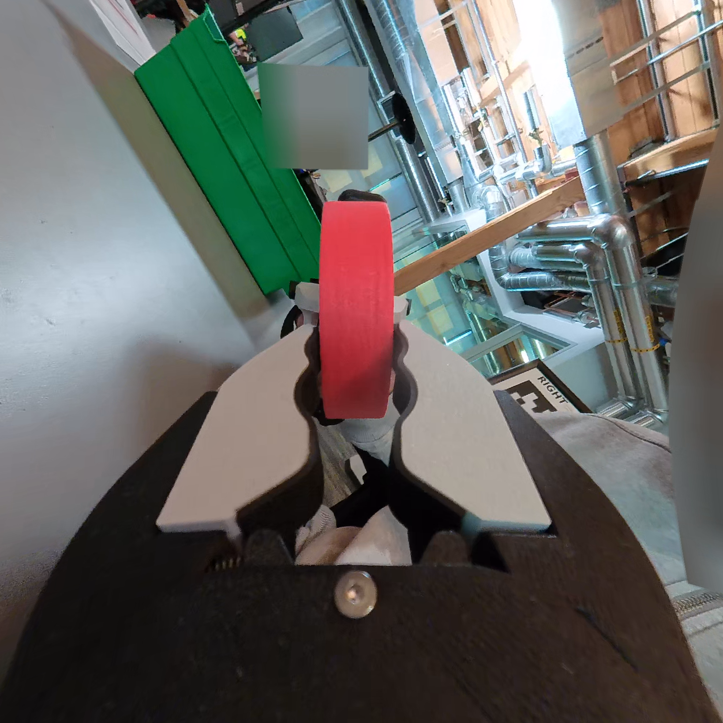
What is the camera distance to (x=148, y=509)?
0.066m

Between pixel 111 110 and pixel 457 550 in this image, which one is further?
pixel 111 110

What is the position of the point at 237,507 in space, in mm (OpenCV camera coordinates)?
(-23, 27, 66)

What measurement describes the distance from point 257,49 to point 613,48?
14.256 feet

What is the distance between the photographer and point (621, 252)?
2296 mm

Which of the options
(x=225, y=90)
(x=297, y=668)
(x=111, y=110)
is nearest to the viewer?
(x=297, y=668)

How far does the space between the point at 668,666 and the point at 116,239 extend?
246mm

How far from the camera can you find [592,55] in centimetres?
210.2

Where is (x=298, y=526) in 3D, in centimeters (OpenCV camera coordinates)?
(-1.3, 3.5, 7.8)

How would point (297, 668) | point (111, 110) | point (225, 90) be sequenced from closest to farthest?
1. point (297, 668)
2. point (111, 110)
3. point (225, 90)

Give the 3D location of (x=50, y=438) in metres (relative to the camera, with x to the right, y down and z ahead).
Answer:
(-0.092, 0.023, 0.106)

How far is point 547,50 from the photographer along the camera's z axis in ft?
7.140

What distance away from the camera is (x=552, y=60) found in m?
2.174

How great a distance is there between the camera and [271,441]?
0.079 m

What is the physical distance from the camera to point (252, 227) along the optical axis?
1.353 feet

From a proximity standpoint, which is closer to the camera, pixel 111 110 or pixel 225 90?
pixel 111 110

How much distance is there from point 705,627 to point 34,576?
30.9 centimetres

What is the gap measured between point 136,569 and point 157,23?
140.33 inches

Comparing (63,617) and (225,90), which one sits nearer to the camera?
(63,617)

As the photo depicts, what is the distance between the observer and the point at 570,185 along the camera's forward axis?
111.60 inches

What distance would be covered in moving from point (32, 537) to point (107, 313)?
0.097 m

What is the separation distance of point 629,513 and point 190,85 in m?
0.559

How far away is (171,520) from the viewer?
6.4 centimetres
